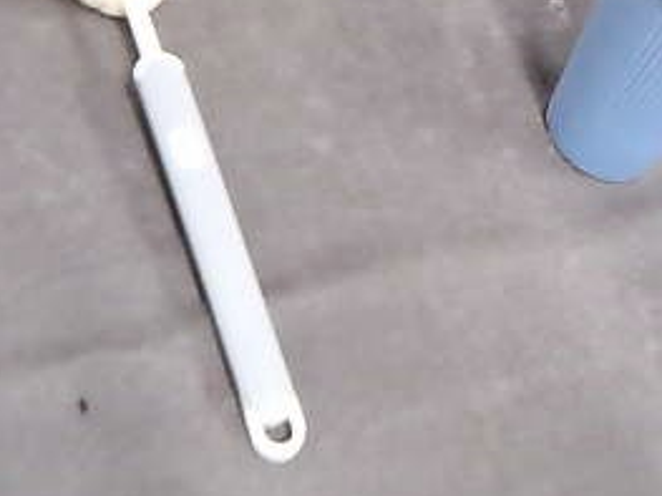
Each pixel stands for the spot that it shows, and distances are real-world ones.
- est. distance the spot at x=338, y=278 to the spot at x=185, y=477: 10.7 cm
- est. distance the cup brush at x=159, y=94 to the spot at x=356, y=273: 10.0 cm
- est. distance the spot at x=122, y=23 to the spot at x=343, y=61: 9.5 cm
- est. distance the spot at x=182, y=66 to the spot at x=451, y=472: 18.8 cm
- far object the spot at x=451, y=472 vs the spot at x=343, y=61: the spot at x=343, y=61
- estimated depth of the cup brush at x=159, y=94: 44.9 cm
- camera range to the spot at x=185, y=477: 38.7 cm
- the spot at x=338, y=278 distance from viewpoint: 45.3 cm
